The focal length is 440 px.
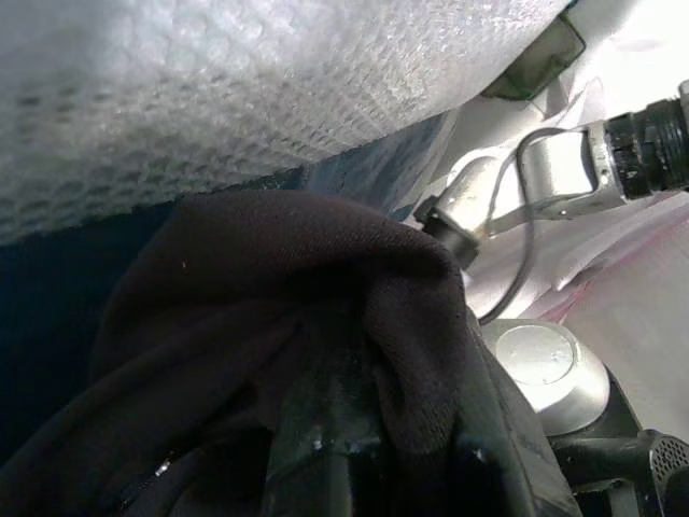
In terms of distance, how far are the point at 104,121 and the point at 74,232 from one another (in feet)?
0.177

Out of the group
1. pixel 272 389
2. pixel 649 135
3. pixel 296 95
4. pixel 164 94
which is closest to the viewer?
pixel 272 389

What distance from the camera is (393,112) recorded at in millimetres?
256

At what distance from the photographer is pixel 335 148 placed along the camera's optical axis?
239mm

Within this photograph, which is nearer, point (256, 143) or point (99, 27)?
point (99, 27)

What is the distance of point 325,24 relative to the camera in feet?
0.442

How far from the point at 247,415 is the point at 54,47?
0.087 meters

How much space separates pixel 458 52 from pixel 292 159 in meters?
0.106

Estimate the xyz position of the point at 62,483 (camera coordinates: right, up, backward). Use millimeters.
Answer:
(-65, -53, -101)

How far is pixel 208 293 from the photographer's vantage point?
0.309 ft

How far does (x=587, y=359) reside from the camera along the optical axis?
0.313 m

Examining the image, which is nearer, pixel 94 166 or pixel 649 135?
pixel 94 166

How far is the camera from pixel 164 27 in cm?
10.1

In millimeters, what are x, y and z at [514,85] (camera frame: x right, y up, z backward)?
(202, 199, -512)

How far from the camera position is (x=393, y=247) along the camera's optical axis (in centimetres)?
6.9

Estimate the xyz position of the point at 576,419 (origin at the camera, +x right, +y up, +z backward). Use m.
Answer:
(0.162, -0.114, -0.300)

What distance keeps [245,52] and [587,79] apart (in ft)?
1.557

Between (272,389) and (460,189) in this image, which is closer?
(272,389)

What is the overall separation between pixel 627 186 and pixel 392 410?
0.267 m

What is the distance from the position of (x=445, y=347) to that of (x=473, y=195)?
26.2cm

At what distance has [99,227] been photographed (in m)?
0.158

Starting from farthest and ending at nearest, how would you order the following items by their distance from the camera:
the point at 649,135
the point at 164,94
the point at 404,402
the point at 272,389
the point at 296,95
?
the point at 649,135 > the point at 296,95 > the point at 164,94 > the point at 272,389 > the point at 404,402

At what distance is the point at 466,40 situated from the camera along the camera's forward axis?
0.224 meters
